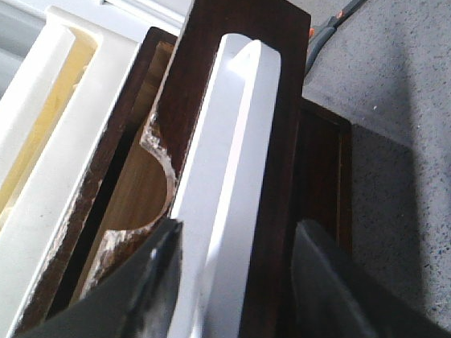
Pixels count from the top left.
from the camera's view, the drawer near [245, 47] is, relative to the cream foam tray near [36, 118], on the right.
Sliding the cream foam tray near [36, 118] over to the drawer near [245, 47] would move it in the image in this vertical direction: up.
